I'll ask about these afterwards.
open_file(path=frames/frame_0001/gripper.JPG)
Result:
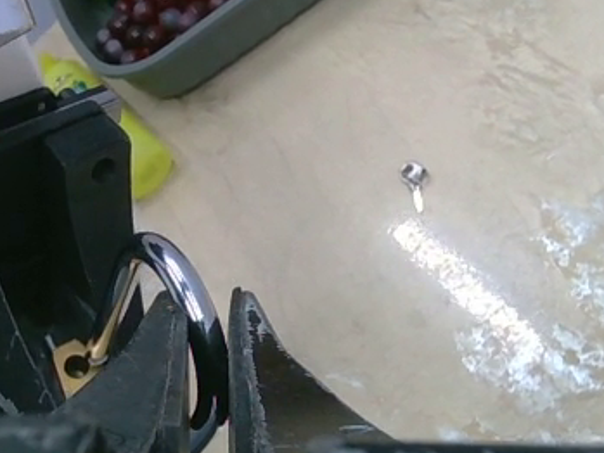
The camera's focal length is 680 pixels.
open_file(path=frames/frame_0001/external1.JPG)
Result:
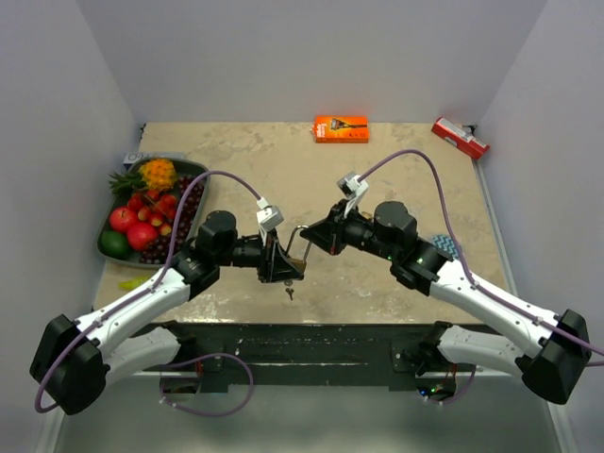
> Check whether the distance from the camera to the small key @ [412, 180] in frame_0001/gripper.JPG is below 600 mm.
Yes.
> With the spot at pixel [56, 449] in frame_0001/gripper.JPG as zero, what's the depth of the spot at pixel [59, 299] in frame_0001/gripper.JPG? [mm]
Something like 175 mm.
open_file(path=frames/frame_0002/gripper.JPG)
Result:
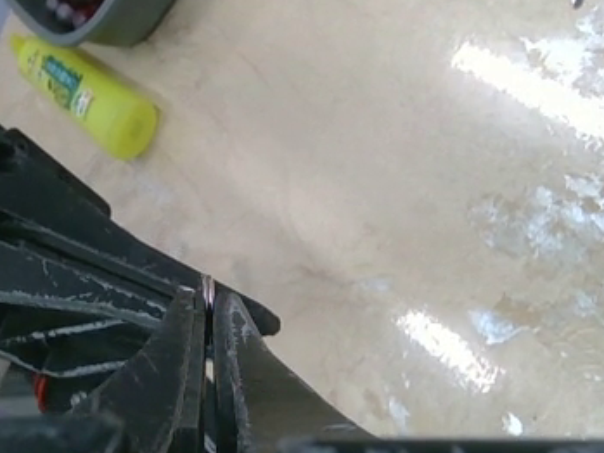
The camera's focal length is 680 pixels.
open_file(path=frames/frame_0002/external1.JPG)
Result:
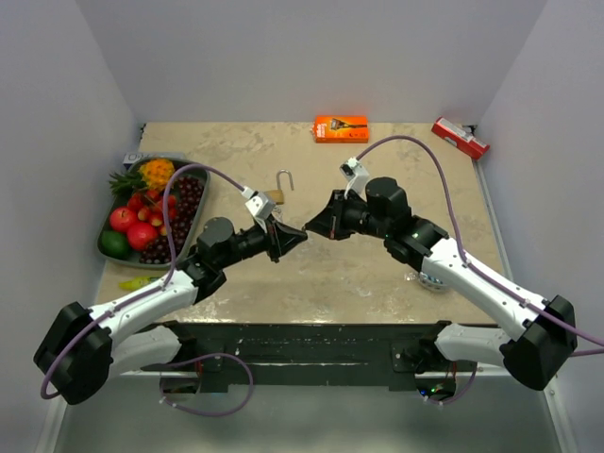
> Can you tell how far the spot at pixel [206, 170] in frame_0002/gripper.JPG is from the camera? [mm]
471 mm, roughly.
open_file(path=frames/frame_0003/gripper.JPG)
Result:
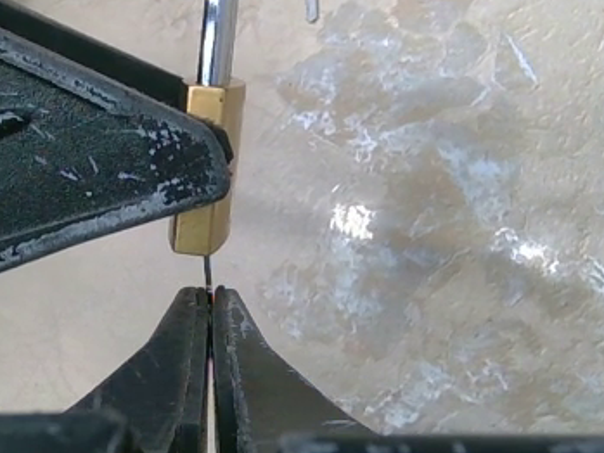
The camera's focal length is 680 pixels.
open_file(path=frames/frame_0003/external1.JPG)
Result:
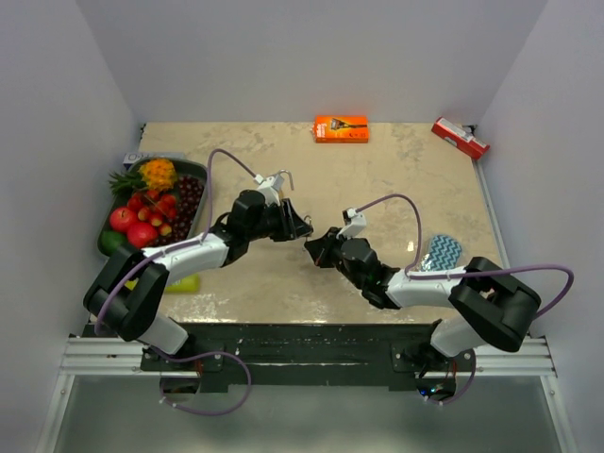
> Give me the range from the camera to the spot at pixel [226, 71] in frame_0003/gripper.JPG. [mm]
It's 120 mm away.
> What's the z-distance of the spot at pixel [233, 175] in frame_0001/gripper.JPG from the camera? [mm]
I'd say 493 mm.
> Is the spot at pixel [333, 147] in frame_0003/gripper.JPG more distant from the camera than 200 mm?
Yes.
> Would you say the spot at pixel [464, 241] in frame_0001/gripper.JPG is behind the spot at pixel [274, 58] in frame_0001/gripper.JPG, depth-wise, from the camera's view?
No.
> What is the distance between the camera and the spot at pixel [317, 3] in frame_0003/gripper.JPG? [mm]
That's 272 mm.
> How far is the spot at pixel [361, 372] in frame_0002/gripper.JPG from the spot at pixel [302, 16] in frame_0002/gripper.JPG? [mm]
Approximately 226 mm.
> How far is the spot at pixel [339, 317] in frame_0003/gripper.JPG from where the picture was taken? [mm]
Somewhere near 236 mm.
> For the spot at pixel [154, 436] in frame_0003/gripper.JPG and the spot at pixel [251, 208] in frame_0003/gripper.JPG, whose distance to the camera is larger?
The spot at pixel [251, 208] in frame_0003/gripper.JPG is farther.
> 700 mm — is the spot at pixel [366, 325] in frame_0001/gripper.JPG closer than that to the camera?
Yes.
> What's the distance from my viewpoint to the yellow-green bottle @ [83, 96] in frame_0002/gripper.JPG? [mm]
Approximately 500 mm.
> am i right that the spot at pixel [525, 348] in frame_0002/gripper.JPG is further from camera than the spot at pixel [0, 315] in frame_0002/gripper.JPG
Yes.
